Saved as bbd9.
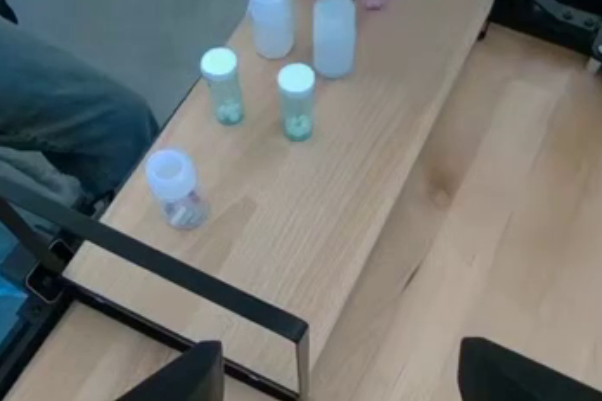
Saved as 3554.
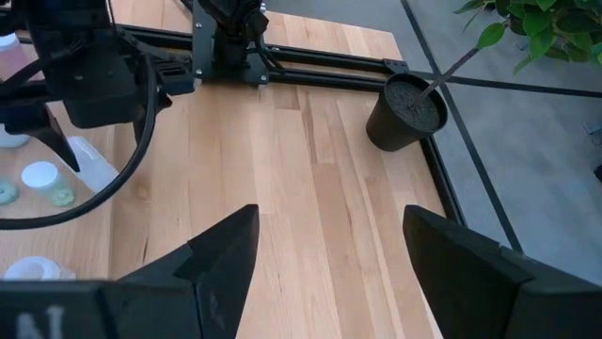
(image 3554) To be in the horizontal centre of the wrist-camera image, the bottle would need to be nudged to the right.
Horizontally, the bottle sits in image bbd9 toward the left.
